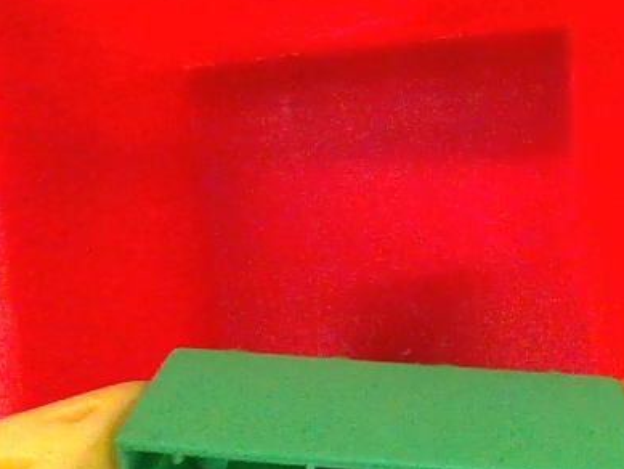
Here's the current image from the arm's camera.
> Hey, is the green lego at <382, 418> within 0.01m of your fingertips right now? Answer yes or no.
No.
